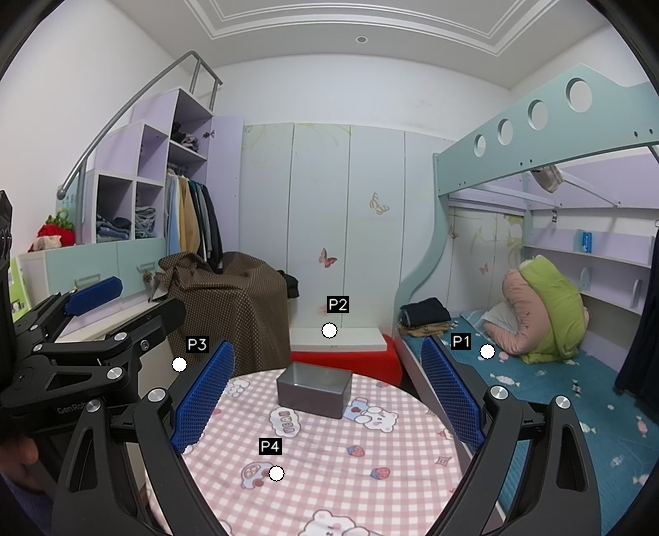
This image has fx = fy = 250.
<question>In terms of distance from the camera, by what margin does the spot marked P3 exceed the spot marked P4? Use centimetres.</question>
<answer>77.7</answer>
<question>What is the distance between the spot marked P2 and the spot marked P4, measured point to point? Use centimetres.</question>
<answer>147.1</answer>
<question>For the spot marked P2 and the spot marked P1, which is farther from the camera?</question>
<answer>spot marked P2</answer>
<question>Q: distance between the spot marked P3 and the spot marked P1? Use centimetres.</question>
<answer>170.8</answer>
